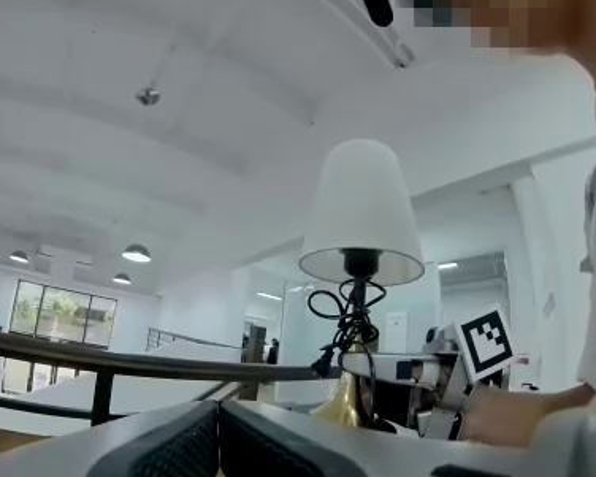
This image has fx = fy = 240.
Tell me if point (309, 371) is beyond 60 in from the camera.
Nope.
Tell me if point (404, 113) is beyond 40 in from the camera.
Yep.
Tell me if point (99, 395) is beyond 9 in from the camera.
Yep.
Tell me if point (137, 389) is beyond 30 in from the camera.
Yep.
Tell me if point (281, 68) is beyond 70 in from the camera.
Yep.
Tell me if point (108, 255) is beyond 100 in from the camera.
Yep.
